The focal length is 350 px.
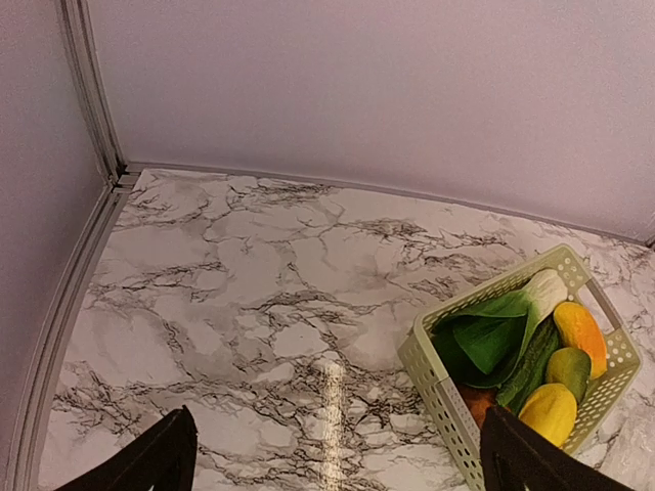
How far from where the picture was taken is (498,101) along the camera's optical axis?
406 millimetres

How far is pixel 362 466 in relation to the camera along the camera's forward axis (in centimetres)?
29.3

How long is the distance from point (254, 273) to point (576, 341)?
0.419 m

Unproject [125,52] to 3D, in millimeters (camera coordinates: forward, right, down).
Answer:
(347, -276, -264)

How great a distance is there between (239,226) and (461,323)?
29.3 cm

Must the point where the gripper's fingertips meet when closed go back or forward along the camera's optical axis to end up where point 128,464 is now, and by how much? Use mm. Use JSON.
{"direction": "back", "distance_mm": 34}

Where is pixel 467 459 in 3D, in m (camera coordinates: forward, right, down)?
(0.274, 0.128, 0.199)

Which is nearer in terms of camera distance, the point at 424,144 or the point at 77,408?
the point at 77,408

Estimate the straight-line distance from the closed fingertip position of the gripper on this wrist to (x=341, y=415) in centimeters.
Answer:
25.5

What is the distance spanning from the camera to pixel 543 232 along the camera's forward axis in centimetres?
54.0

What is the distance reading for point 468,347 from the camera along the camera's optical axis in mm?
311

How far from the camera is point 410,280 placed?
0.432 m

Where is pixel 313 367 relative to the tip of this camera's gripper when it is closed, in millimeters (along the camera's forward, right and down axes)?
(254, -22, 67)

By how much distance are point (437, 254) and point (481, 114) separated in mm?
209

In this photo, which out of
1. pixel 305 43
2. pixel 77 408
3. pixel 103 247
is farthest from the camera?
pixel 103 247

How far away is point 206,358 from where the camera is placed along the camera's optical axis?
333mm

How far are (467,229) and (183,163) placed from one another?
45.8cm

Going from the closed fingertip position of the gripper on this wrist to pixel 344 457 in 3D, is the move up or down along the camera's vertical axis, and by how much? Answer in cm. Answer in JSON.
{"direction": "down", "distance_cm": 14.7}

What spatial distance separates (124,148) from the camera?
0.476m

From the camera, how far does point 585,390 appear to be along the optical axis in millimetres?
313

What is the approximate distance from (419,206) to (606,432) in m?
0.448

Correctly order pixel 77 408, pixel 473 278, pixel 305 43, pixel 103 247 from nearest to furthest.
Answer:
pixel 77 408 → pixel 305 43 → pixel 103 247 → pixel 473 278

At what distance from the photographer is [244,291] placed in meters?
0.387

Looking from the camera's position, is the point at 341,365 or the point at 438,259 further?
the point at 438,259

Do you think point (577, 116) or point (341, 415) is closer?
point (341, 415)

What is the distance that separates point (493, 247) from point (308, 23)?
40.7cm

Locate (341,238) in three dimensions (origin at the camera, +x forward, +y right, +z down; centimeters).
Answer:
(45.3, 0.9, -1.8)
